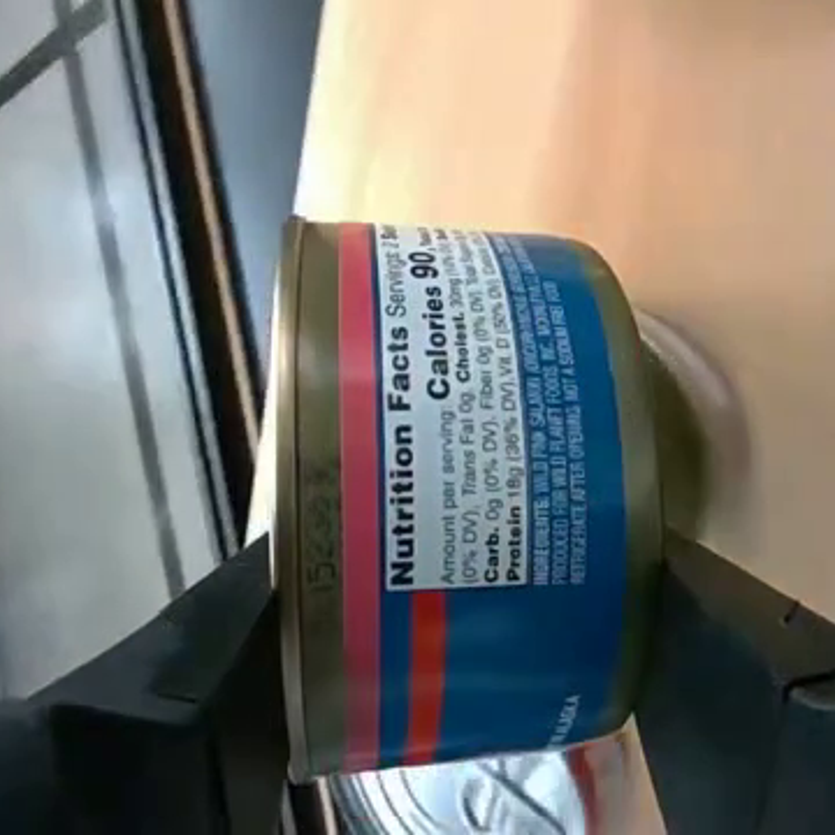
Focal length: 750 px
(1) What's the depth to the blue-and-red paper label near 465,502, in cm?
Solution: 8.0 centimetres
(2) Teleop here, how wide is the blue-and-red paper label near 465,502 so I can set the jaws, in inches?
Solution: 1.2 inches
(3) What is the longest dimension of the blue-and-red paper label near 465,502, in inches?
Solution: 2.5 inches
